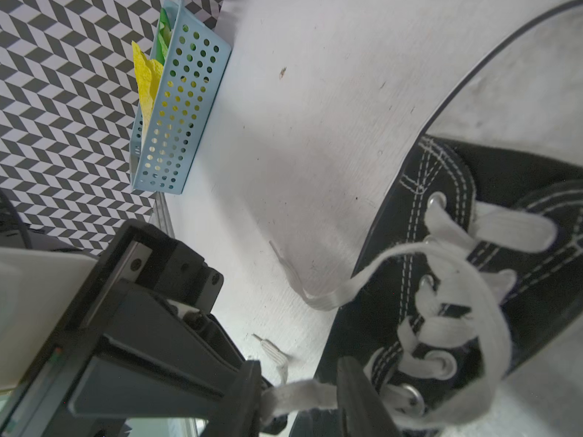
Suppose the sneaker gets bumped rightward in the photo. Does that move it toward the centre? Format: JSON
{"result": "no"}
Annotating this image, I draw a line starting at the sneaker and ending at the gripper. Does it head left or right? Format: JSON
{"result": "left"}
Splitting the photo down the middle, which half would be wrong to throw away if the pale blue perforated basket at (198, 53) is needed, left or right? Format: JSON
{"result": "left"}
